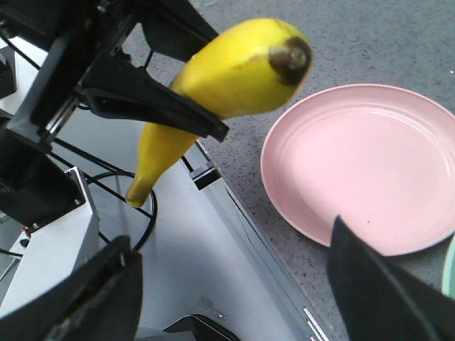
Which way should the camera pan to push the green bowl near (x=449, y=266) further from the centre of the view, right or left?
Left
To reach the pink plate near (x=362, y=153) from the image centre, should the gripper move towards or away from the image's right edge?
Towards
